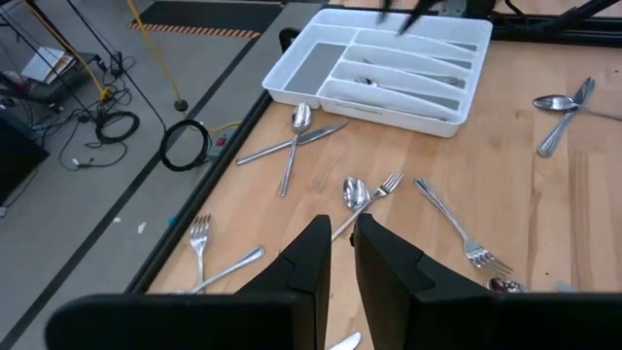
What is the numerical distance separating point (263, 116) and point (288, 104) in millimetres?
56

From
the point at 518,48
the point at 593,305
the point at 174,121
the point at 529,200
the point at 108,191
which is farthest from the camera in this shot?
the point at 174,121

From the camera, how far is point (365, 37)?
0.71m

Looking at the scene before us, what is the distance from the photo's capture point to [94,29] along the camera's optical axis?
313.8 cm

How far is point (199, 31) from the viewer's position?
2.77 m

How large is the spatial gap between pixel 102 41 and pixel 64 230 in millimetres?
2078

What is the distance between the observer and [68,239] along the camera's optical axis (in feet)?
5.54

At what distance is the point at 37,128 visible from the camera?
2.26m

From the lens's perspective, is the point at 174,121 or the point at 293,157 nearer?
the point at 293,157

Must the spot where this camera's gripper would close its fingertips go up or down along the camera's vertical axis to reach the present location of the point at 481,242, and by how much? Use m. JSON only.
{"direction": "down", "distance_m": 0.070}

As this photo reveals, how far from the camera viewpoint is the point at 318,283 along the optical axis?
6.4 cm

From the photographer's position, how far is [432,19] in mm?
668

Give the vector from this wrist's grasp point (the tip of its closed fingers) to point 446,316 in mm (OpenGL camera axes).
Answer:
(11, -3, 61)

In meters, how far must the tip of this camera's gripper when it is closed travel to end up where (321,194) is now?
0.41

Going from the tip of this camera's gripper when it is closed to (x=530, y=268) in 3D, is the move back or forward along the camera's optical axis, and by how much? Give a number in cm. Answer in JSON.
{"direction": "forward", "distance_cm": 29.2}

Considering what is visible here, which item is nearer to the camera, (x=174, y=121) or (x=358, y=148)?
(x=358, y=148)

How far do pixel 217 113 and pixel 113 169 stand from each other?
72.8cm

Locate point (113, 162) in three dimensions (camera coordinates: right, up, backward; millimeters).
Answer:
(-1266, 96, -1975)

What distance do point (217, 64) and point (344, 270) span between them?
2.34 meters

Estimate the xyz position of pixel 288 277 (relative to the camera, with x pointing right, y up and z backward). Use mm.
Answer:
(-5, -20, -64)

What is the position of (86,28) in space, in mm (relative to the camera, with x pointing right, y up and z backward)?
(-2218, 1458, -3035)

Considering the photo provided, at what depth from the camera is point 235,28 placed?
8.821ft

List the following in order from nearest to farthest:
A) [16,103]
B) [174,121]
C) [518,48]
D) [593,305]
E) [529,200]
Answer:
[593,305], [529,200], [518,48], [174,121], [16,103]

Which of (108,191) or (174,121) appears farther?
(174,121)

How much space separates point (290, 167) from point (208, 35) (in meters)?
2.61

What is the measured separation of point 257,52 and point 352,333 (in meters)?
2.38

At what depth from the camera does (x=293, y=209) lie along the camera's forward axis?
1.692ft
